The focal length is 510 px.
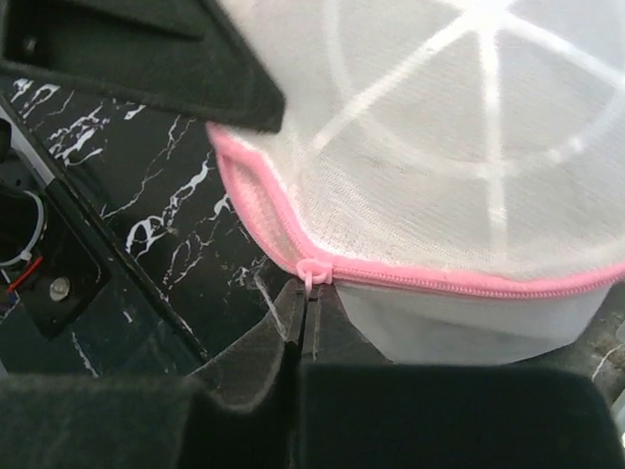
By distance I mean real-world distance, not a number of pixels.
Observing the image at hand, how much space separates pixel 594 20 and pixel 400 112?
0.175ft

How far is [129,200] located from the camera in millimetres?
408

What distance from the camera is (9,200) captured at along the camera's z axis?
39.5 cm

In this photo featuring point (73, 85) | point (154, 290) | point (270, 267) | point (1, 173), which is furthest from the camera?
point (1, 173)

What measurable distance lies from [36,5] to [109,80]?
0.082 ft

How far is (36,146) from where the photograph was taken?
48.2 cm

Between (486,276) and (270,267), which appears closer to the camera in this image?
(486,276)

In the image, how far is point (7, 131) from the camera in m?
0.444

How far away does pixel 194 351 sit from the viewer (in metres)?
0.345

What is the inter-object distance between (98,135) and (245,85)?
0.337 m

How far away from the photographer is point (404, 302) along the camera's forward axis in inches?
5.52

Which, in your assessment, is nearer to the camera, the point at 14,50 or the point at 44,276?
the point at 14,50

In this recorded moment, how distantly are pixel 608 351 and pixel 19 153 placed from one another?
499mm

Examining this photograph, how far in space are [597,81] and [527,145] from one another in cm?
2.3

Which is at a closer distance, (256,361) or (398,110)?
(256,361)

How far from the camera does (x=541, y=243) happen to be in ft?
0.422

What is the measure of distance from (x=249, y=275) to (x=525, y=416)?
315 mm

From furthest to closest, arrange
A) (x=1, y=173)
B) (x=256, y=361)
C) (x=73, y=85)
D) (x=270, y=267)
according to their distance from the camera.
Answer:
(x=1, y=173), (x=270, y=267), (x=73, y=85), (x=256, y=361)

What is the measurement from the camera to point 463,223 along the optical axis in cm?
13.2

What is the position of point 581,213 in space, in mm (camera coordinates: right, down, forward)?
(69, -5, 127)

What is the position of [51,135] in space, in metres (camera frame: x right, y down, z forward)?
(-0.239, -0.091, 0.473)

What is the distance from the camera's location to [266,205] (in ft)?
0.487

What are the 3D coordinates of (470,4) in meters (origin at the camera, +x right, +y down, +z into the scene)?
(0.042, -0.061, 0.131)
